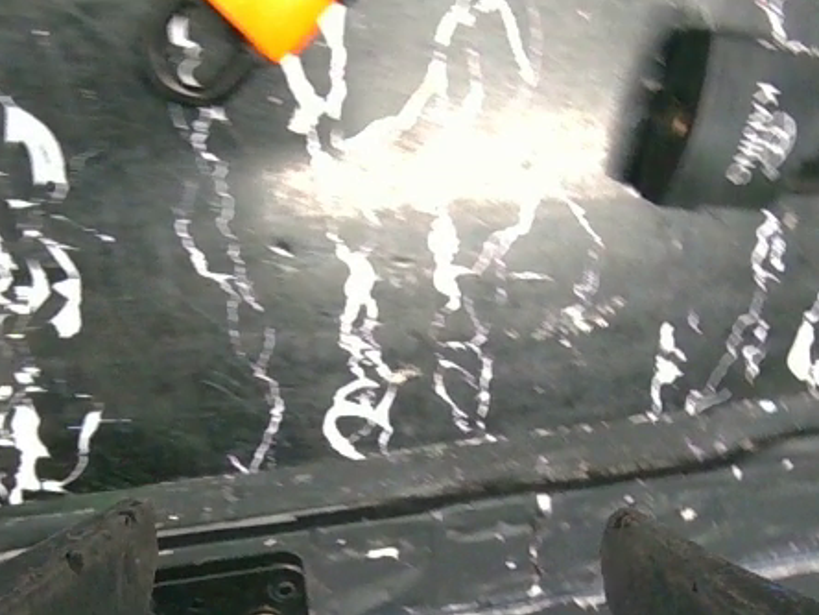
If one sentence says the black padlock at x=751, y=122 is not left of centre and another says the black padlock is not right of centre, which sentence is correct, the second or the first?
the first

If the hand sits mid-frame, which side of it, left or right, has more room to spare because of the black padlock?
left

